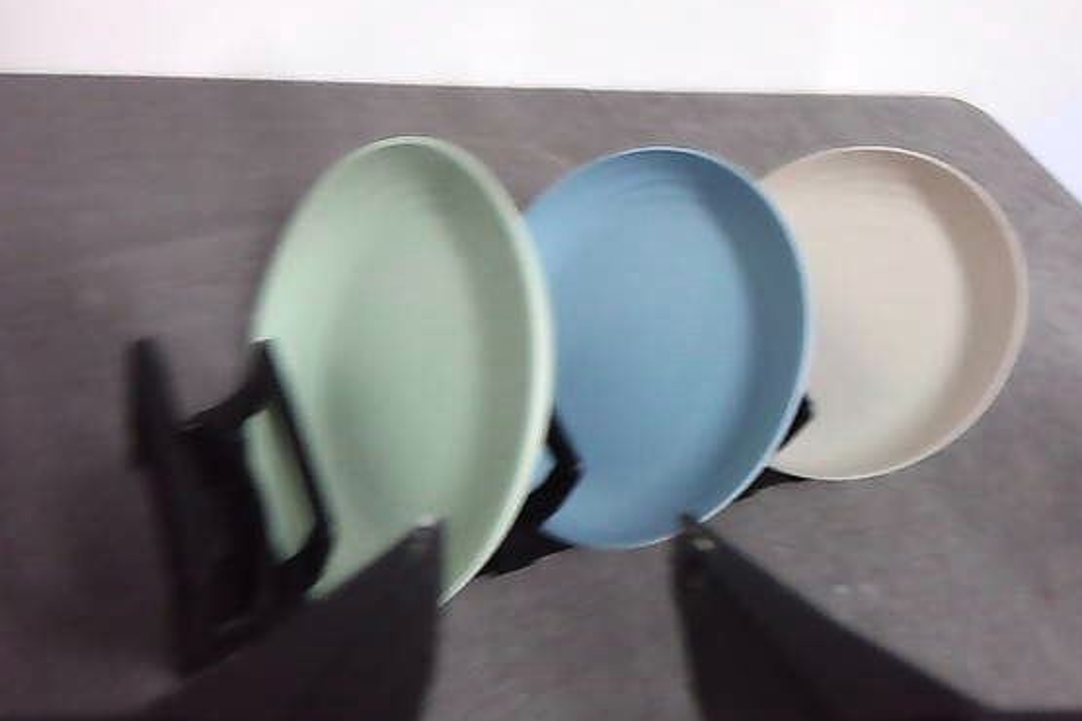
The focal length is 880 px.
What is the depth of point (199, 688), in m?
0.084
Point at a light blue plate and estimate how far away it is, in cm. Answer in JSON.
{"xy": [669, 258], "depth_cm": 45.4}
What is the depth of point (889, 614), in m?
0.515
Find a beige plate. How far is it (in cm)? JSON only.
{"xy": [917, 269], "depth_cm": 52.2}
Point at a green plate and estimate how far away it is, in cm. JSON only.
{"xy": [400, 308], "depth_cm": 40.3}
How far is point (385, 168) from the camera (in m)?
0.393
